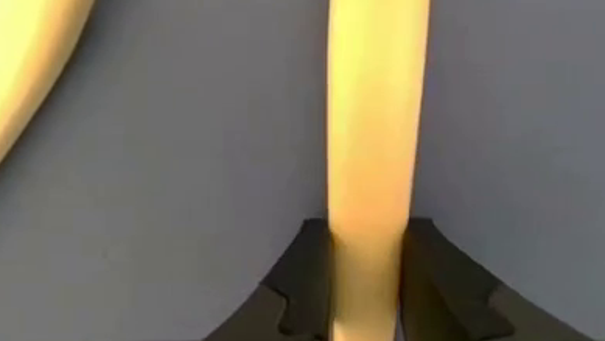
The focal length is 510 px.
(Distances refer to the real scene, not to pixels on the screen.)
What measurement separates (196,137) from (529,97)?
0.226 feet

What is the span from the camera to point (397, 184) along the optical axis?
94 millimetres

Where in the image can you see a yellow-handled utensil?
(380,70)

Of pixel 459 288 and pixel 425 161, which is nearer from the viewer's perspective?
pixel 459 288

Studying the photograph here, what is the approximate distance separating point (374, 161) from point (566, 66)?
0.152 ft

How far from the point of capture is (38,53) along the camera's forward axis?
10.1cm

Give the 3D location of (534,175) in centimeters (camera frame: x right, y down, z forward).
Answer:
(4.8, 0.1, 10.3)

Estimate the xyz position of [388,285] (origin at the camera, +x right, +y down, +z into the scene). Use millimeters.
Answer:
(17, 23, 100)

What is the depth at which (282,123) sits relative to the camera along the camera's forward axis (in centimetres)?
10.5

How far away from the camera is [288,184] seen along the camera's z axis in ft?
0.347

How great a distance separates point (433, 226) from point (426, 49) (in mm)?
36

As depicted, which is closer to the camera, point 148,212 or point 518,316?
point 518,316

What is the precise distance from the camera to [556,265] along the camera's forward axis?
10.4 cm

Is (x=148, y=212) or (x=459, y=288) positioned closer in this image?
(x=459, y=288)

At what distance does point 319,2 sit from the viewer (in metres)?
0.103

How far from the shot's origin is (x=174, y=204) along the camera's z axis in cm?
10.7

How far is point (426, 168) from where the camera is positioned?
0.104 m

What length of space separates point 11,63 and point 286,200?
6.0 cm
